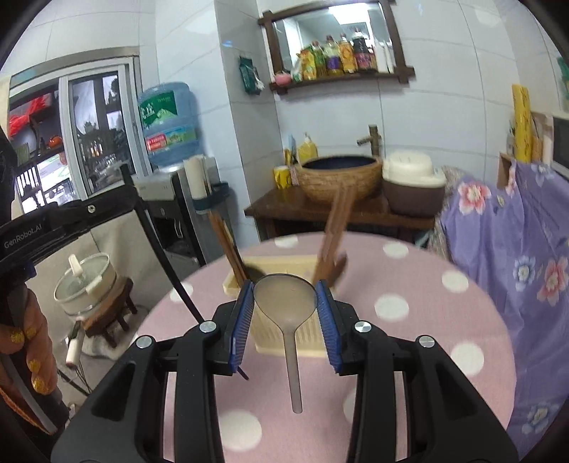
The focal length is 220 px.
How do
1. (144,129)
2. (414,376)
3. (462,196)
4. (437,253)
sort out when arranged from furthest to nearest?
1. (144,129)
2. (437,253)
3. (462,196)
4. (414,376)

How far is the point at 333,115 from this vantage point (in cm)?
104.3

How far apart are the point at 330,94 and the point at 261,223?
2.578 feet

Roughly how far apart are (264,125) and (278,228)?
0.563 meters

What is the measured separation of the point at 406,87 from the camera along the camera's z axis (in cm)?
79.4

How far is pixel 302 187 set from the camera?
36.03 inches

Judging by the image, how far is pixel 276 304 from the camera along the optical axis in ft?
0.408

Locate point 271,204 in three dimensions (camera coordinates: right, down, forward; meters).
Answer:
(-0.064, -0.116, 0.995)

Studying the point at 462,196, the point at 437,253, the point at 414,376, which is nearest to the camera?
the point at 414,376

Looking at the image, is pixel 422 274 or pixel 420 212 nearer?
pixel 422 274

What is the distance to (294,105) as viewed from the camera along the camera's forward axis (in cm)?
110.5

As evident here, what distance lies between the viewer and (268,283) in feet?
0.436

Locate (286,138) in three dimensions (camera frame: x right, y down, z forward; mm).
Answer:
(8, -545, 1223)

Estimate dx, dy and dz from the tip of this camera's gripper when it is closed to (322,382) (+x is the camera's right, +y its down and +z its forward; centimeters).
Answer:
(5.5, 19.7, 14.3)

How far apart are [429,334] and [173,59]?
4.923 ft

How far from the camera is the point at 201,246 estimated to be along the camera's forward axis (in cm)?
99.3

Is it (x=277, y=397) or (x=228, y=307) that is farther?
(x=277, y=397)

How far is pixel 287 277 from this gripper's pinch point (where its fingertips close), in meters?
0.009

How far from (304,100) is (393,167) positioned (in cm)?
72.2

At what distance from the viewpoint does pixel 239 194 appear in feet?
3.452

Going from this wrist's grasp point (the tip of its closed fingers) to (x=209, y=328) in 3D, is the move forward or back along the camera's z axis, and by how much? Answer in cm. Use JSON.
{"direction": "back", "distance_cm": 5.2}

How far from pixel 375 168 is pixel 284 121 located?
66.8 centimetres

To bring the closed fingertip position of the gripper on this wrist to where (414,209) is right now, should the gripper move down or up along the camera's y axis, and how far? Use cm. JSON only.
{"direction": "up", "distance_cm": 10.4}

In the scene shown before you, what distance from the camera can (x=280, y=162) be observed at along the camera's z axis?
1248 millimetres

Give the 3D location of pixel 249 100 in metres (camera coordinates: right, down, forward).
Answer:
(-0.175, -0.642, 0.941)

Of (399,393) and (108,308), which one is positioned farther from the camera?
(108,308)

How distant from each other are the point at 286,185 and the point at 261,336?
960 millimetres
